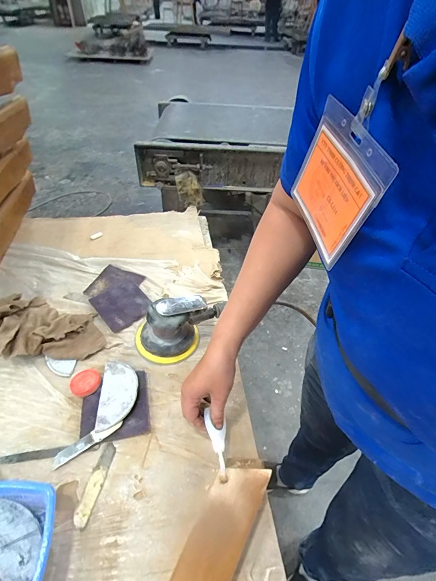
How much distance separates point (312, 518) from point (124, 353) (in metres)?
0.901

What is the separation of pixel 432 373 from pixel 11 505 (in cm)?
47.2

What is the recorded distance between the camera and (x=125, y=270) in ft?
2.347

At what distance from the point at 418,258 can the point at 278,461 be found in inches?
43.61

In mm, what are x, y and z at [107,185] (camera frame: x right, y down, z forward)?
(-901, -863, 2508)

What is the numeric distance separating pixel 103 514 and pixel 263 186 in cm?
141.4

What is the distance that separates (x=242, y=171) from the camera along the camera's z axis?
4.764ft

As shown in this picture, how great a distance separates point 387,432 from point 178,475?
28.0 centimetres

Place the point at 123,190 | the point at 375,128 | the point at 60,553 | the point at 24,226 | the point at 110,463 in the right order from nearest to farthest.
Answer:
the point at 375,128 < the point at 60,553 < the point at 110,463 < the point at 24,226 < the point at 123,190

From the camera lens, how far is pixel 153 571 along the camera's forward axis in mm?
358

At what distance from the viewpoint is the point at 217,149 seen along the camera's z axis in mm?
1365

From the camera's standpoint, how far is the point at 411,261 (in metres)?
0.185

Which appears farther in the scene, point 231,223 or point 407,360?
point 231,223

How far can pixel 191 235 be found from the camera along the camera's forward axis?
83.7cm

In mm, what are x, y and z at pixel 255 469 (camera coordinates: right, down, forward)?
(50, 242, 415)

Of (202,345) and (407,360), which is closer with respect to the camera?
(407,360)

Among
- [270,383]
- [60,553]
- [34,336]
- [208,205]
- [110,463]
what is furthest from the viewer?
[208,205]

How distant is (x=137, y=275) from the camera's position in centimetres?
70.3

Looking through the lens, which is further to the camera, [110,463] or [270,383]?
[270,383]

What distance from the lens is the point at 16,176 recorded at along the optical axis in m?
0.738

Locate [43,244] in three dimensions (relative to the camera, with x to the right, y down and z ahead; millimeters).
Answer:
(-443, -118, 778)

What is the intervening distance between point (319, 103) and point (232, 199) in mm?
1925

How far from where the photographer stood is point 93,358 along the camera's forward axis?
0.547 meters
